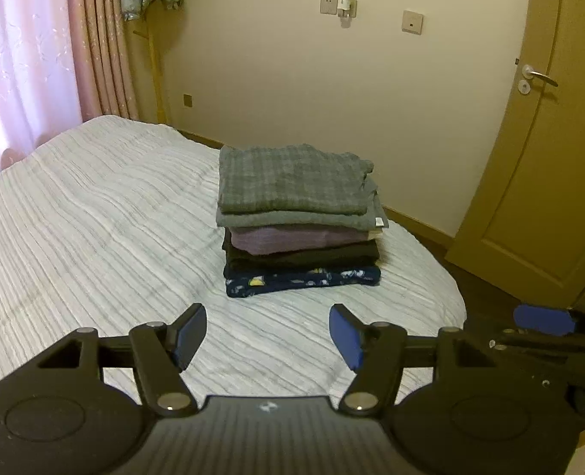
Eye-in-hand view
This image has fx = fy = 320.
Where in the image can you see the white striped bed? (73, 232)
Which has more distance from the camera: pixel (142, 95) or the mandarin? Mandarin not found
